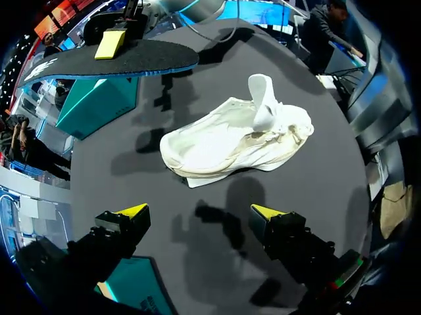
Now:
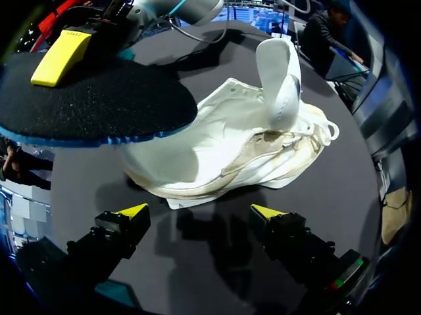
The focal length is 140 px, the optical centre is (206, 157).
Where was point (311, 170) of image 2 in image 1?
[296, 158]
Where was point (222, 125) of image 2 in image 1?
[227, 125]
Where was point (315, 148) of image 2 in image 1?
[296, 141]
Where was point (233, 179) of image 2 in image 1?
[233, 162]
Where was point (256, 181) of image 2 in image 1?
[250, 164]
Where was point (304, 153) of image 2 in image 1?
[287, 144]
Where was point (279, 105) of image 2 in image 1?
[257, 120]
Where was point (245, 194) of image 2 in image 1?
[243, 175]
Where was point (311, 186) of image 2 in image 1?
[296, 171]
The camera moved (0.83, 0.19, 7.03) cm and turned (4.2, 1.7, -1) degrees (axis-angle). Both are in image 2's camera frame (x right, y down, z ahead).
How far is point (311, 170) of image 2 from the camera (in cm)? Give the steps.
Same point in image 1: (296, 158)
Lens distortion: too large to triangulate
Depth by eye ≈ 18.1 cm
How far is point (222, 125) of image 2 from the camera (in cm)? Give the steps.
Same point in image 1: (227, 125)
Lens distortion: small
With the camera's turn undone = (227, 125) rotated by (-4.2, -1.7, 1) degrees = (223, 136)
Shift in y = 136 - 125 = 11 px
Pixels from centre = 136 - 157 = -21 px
Depth = (focal length · move down - pixels from centre · move ahead) / shift = (140 · 0.19 - (-21) · 7.03) / 11 = (26.6 - (-147.63)) / 11 = 174.23 / 11 = 15.8 cm
